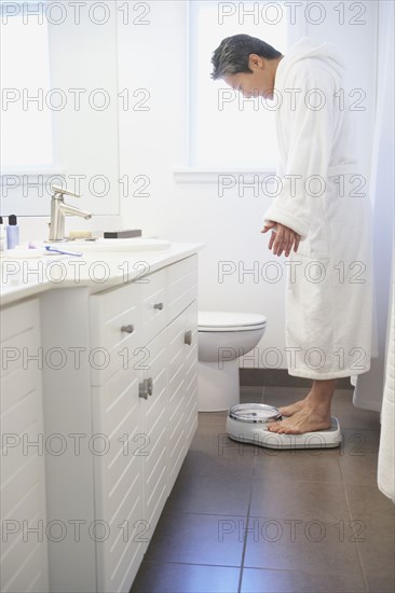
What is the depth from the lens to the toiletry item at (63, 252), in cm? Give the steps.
Edge pixels: (44, 247), (81, 256)
True span parallel to the image plane ≈ 10.7 cm
Apparent span = √((81 - 44)² + (256 - 247)²) = 38 px
Focal length ≈ 660 px
Depth = focal length · true span / apparent span = 660 · 10.7 / 38 = 185.8 cm
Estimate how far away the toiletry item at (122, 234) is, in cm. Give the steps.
Edge pixels: (103, 236), (142, 232)
True span parallel to the image plane ≈ 15.2 cm
Apparent span = √((142 - 103)² + (236 - 232)²) = 39 px
Depth = focal length · true span / apparent span = 660 · 15.2 / 39 = 257.2 cm
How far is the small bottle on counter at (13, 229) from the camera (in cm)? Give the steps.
Edge pixels: (12, 214), (12, 249)
True span parallel to the image plane ≈ 10.6 cm
Apparent span = 249 - 214 = 35 px
Depth = focal length · true span / apparent span = 660 · 10.6 / 35 = 199.9 cm
